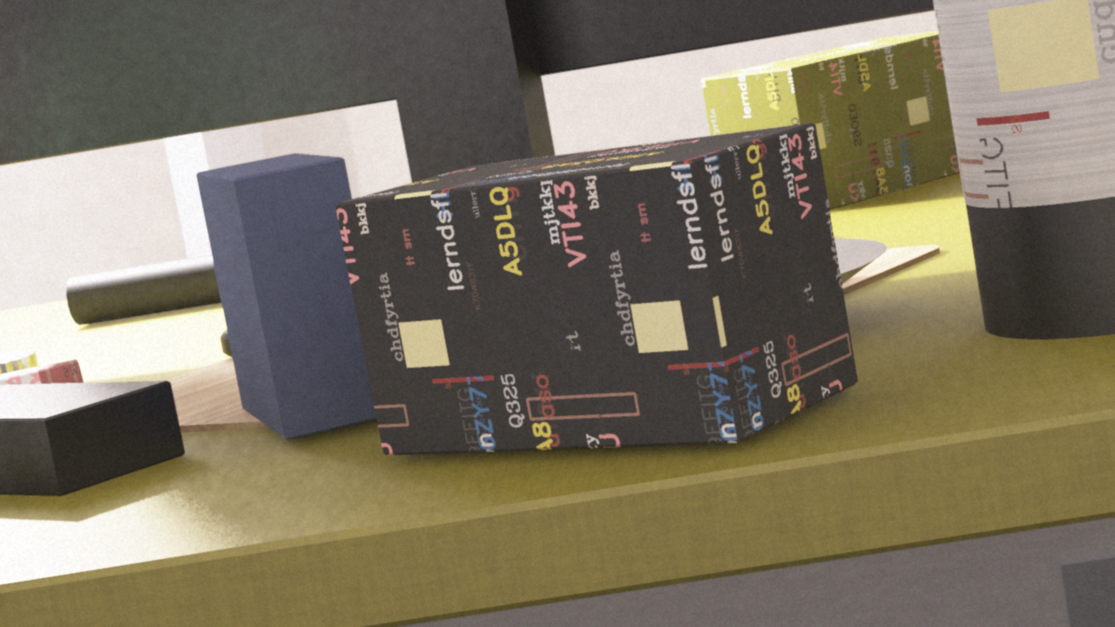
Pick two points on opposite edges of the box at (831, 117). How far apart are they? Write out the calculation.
Real span ≈ 7.3 cm
Edges: (817, 53), (850, 203)
Span in the image = √((850 − 817)² + (203 − 53)²) = 154 px
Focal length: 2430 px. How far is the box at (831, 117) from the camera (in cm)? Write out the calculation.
Depth = focal length × real span / span in the image = 2430 × 7.3 / 154 = 115.2 cm
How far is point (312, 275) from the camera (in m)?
0.764
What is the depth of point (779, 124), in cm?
114.7
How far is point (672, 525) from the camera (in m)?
0.618
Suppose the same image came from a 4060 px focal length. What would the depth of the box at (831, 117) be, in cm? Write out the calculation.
Depth = focal length × real span / span in the image = 4060 × 7.3 / 154 = 192.5 cm
